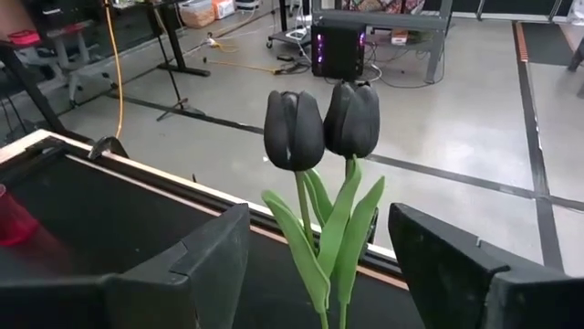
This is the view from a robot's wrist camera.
fingertip distance (the green stem at pixel (298,174)): 3 inches.
gap fingertips the leaf at pixel (317,282): 4 inches.
